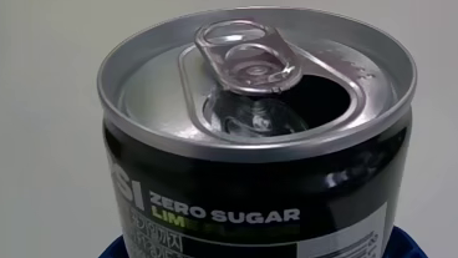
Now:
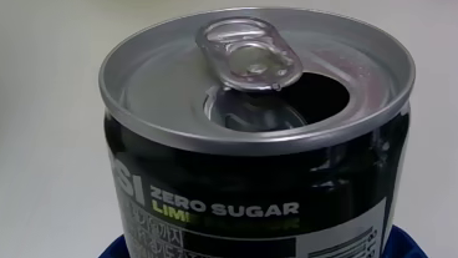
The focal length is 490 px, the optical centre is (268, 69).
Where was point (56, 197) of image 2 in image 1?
[38, 106]
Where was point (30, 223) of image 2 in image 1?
[5, 137]
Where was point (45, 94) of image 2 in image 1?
[10, 23]
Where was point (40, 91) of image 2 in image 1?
[3, 22]
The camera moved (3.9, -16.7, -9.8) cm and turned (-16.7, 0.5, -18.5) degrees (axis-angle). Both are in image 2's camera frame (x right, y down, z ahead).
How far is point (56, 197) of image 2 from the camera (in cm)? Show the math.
Match in image 1: (38, 106)
Lens distortion: small
Corrected for the turn = (38, 106) rotated by (16.7, -0.5, 18.5) degrees = (46, -117)
Shift in y = -117 − 197 = -314 px
Pixels from centre = -117 − 69 = -186 px
Depth = (focal length × move down − pixels from centre × move ahead) ÷ shift = (490 × (-16.7) − (-186) × (-9.8)) ÷ (-314) = (-8183 − 1822.8) ÷ (-314) = -10005.8 ÷ (-314) = 31.9 cm
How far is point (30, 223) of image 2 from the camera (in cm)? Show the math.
Match in image 1: (5, 137)
Lens distortion: small
Corrected for the turn = (5, 137) rotated by (16.7, -0.5, 18.5) degrees = (7, -96)
Shift in y = -96 − 223 = -319 px
Pixels from centre = -96 − 69 = -165 px
Depth = (focal length × move down − pixels from centre × move ahead) ÷ shift = (490 × (-16.7) − (-165) × (-9.8)) ÷ (-319) = (-8183 − 1617) ÷ (-319) = -9800 ÷ (-319) = 30.7 cm
